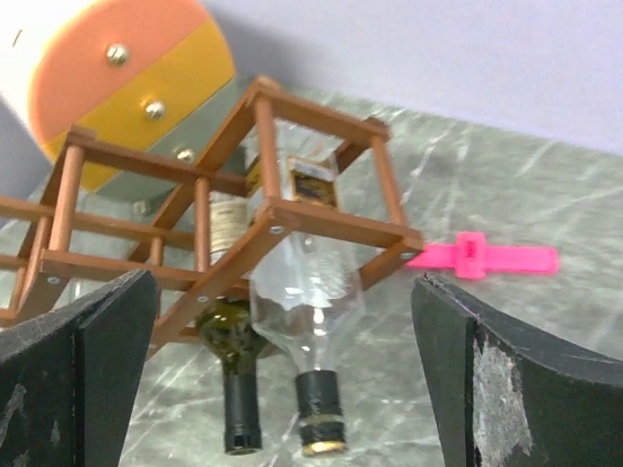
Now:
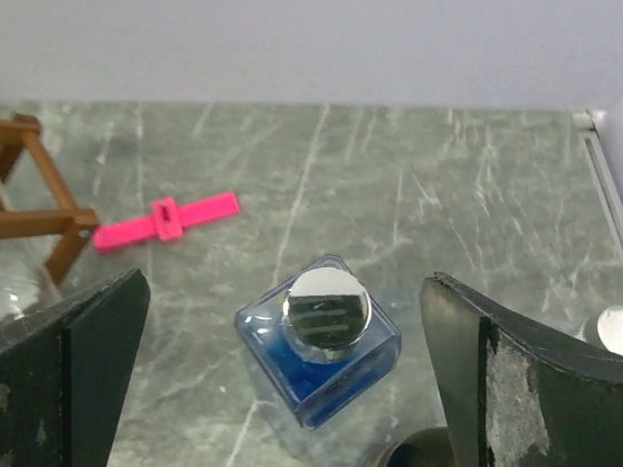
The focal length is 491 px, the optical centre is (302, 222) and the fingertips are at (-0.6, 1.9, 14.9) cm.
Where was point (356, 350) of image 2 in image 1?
out of view
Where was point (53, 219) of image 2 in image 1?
[386, 233]
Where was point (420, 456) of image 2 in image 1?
out of view
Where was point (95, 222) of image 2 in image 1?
[420, 248]
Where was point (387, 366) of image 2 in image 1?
out of view
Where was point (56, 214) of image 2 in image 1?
[389, 229]
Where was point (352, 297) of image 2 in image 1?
out of view
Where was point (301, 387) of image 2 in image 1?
out of view
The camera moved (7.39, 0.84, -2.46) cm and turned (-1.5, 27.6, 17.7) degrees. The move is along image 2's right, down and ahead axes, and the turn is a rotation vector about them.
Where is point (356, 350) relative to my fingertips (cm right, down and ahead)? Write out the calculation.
Match in image 1: out of view, so can't triangulate
Estimated depth ≈ 20.8 cm
Right of the camera = (x - centre x) * depth / focal length = (356 - 302) * 20.8 / 491 = 2.3 cm
Down from the camera = (y - centre y) * depth / focal length = (350 - 222) * 20.8 / 491 = 5.4 cm
From the fingertips = (right, down, depth) - fingertips = (2.3, 5.4, 20.8) - (-0.6, 1.9, 14.9) = (2.9, 3.5, 5.9) cm
Between the fingers? no
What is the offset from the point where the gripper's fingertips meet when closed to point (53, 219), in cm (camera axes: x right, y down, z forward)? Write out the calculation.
Match in image 1: (386, 233)
Lens distortion: small
Without the rotation = (386, 233) rotated by (1.5, -27.6, -17.7) degrees = (145, 231)
Parallax in x = 145 - 53 = 92 px
Pixels from centre = 145 - 302 = -157 px
Depth = (focal length * move right - pixels from centre * move ahead) / parallax = (491 * 7.39 - (-157) * (-2.46)) / 92 = (3628.49 - 386.22) / 92 = 3242.27 / 92 = 35.2 cm
Right of the camera = (x - centre x) * depth / focal length = (53 - 302) * 35.2 / 491 = -17.9 cm
Down from the camera = (y - centre y) * depth / focal length = (219 - 222) * 35.2 / 491 = -0.2 cm
From the fingertips = (right, down, depth) - fingertips = (-17.9, -0.2, 35.2) - (-0.6, 1.9, 14.9) = (-17.3, -2.1, 20.3) cm
Between the fingers? no
